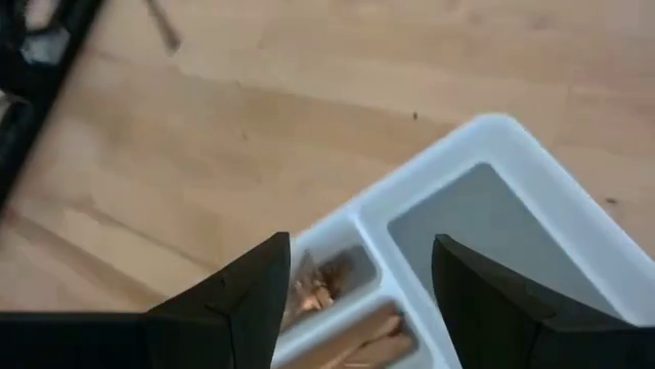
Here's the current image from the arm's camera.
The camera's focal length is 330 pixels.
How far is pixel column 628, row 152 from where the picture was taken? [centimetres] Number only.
23.1

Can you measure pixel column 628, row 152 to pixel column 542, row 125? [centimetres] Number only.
5.6

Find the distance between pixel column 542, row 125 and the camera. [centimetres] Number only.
25.4

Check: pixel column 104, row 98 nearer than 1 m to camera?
Yes

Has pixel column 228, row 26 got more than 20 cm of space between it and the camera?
Yes

